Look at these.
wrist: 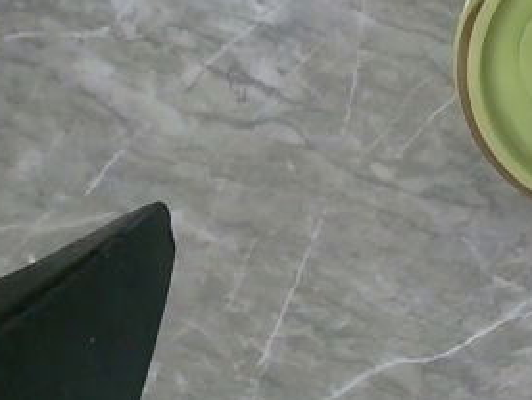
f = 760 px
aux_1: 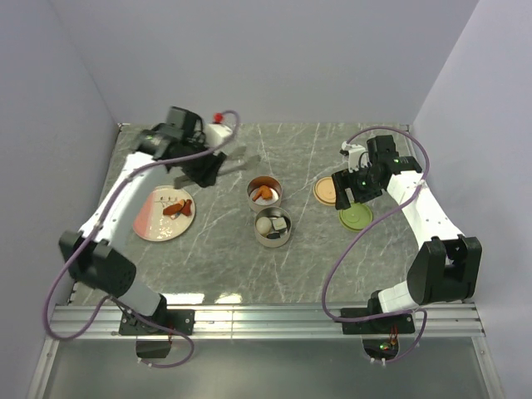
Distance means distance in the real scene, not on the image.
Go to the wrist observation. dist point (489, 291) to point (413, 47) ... 10.5cm
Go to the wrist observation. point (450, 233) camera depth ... 29.2cm
